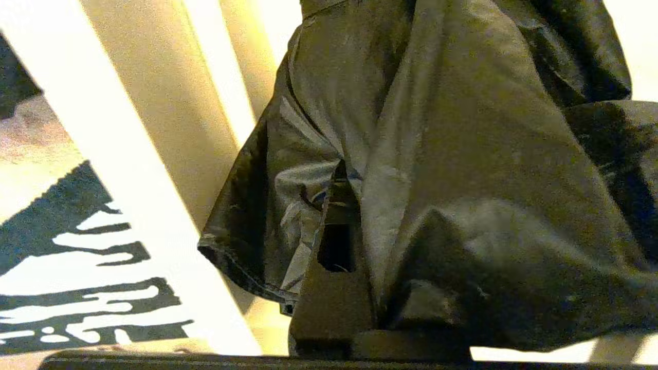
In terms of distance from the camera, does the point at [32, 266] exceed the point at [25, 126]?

Yes

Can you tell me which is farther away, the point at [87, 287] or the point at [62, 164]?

The point at [87, 287]

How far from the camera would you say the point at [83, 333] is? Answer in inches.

Roughly 32 inches

